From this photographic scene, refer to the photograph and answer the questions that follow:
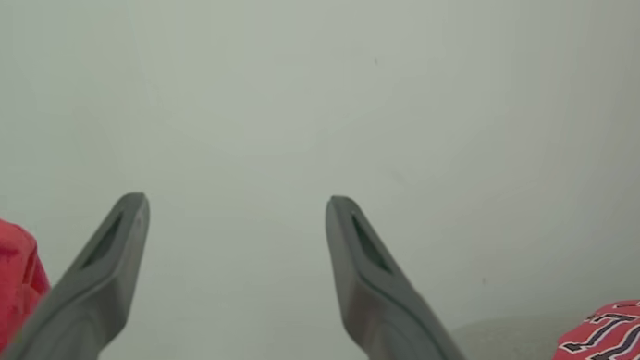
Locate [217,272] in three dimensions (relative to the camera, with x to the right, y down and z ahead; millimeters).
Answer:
(-166, 150, 715)

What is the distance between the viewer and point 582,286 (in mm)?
719

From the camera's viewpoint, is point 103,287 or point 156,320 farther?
point 156,320

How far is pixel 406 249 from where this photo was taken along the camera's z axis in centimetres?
70.3

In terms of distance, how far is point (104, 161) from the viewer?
0.66m

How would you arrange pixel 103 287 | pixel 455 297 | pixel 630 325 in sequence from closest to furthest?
pixel 103 287 < pixel 630 325 < pixel 455 297

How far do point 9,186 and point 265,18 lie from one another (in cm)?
49.7

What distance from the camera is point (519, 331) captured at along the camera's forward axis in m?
0.46

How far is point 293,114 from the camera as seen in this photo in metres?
0.65

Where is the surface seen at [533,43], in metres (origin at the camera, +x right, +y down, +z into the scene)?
(0.267, -0.173, 0.621)

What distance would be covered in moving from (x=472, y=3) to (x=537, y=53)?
0.348ft

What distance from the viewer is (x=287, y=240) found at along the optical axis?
0.70 m

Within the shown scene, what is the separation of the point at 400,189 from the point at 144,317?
1.547ft

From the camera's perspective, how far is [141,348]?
0.75 meters

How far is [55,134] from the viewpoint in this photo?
651 mm

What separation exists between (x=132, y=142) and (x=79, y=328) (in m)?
0.64

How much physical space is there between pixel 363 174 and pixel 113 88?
391mm

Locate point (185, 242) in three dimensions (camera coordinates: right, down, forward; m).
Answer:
(-0.215, 0.100, 0.701)

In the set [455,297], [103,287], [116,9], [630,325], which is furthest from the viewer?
[455,297]

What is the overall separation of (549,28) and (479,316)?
418 millimetres

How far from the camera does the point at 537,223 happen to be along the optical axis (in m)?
0.69

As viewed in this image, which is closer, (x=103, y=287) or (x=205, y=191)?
(x=103, y=287)
